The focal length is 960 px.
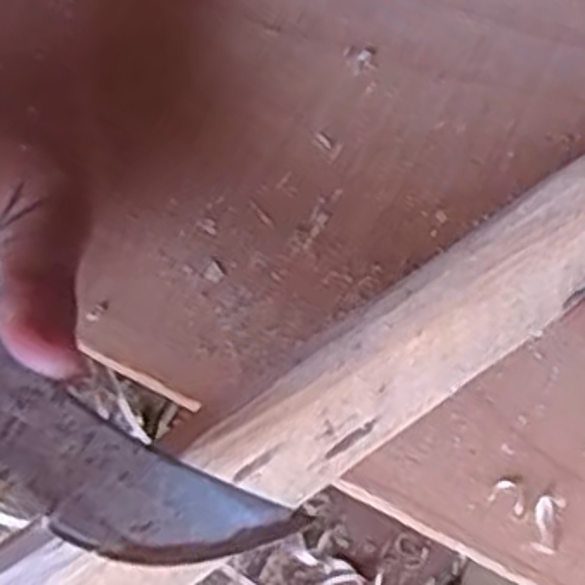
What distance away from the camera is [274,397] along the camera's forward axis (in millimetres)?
223

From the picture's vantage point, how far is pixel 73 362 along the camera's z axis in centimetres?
23.3

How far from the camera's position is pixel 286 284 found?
32.0 cm

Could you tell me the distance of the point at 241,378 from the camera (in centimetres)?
31.3

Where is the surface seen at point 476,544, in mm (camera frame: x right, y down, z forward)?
(54, 73, 287)

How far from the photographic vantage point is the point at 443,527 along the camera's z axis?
11.40 inches

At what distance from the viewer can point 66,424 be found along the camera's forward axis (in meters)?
0.23

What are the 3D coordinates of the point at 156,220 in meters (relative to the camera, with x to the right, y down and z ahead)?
(-0.045, -0.025, 0.334)

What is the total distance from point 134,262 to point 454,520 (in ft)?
0.43

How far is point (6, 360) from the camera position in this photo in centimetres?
24.4

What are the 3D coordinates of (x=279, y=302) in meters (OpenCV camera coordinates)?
(-0.004, 0.002, 0.319)

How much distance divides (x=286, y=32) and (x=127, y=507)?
0.20 metres

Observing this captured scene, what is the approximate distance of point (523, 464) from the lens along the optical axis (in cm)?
29.2

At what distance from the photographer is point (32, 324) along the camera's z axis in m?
0.24
